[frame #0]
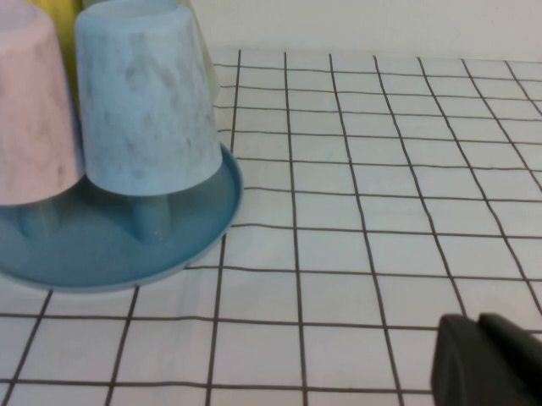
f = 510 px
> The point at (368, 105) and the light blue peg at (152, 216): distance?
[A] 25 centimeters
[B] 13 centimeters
A
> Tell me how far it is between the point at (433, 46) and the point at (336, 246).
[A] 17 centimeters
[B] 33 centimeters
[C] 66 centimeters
B
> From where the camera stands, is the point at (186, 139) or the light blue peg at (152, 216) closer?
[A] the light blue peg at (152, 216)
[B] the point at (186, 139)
B
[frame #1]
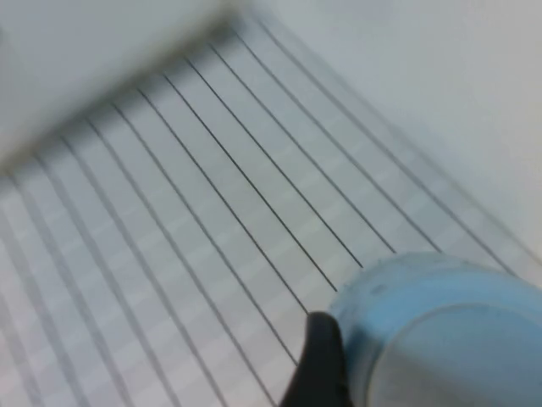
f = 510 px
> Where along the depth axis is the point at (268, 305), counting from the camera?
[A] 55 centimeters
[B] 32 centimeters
A
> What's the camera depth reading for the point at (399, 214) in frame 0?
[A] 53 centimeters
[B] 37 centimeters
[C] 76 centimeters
B
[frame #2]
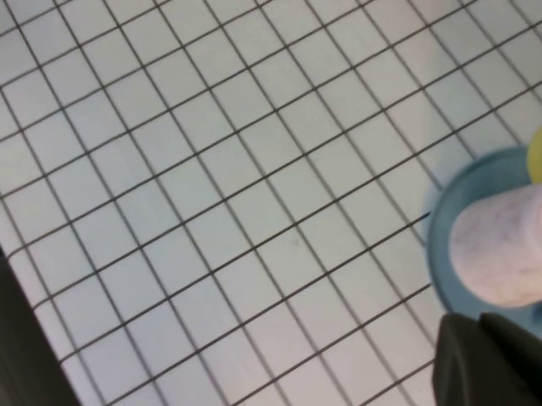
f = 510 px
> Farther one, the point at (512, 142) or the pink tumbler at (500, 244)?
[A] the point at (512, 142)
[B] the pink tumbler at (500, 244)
A
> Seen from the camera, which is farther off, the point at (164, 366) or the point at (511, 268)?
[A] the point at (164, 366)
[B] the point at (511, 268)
A
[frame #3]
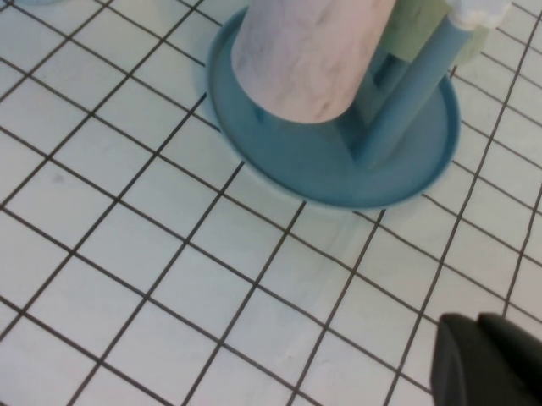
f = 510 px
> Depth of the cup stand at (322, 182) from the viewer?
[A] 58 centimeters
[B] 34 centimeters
B
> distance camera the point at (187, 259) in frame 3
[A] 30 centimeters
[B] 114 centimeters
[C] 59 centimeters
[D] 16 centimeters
A
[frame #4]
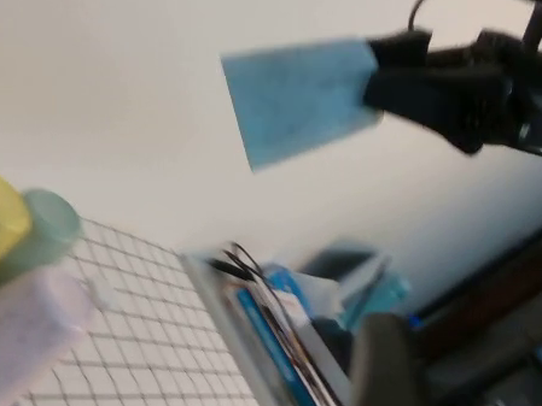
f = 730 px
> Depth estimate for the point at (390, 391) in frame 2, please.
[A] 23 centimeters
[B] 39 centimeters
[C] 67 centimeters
B
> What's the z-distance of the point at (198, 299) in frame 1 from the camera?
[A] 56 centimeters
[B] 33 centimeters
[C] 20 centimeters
A
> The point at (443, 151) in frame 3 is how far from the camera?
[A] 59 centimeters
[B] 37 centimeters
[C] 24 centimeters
B
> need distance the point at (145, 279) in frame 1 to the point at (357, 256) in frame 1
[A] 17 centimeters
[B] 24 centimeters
B
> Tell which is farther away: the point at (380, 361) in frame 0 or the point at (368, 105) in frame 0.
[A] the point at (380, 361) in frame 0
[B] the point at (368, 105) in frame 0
B
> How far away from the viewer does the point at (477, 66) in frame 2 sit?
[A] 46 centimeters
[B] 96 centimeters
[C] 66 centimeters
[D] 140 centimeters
A
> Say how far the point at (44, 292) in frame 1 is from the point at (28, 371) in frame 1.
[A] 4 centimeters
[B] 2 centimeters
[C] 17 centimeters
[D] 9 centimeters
D
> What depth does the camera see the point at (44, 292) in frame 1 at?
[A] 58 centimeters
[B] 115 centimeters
A
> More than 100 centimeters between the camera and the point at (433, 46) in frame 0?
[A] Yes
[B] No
B
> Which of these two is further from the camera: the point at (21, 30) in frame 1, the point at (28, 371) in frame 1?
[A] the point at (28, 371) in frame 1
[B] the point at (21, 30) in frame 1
B
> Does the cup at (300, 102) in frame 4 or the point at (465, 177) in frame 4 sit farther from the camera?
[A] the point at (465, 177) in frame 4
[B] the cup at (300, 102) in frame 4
A
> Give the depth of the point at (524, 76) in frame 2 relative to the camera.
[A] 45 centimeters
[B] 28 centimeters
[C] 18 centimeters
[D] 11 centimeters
A
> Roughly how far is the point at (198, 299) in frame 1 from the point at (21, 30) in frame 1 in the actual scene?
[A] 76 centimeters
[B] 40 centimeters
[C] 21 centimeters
B
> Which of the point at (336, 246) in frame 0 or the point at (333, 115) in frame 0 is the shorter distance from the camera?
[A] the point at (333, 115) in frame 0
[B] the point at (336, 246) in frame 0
B
